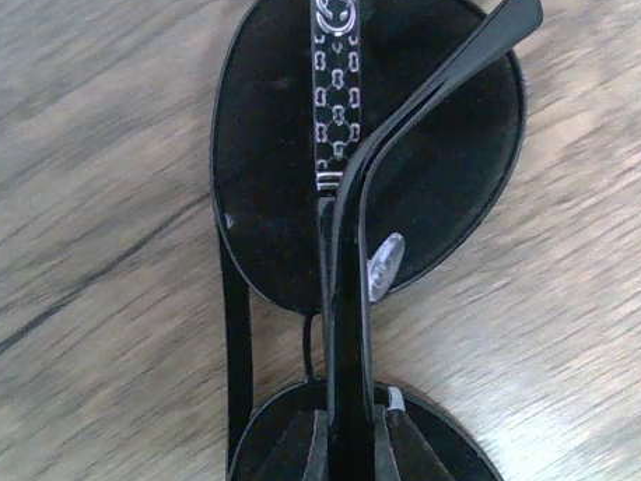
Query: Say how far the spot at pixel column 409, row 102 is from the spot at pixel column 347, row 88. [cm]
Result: roughly 0.9 centimetres
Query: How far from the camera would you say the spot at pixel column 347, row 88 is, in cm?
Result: roughly 8.0 centimetres
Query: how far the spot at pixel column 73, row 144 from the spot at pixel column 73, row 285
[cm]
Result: roughly 2.7 centimetres
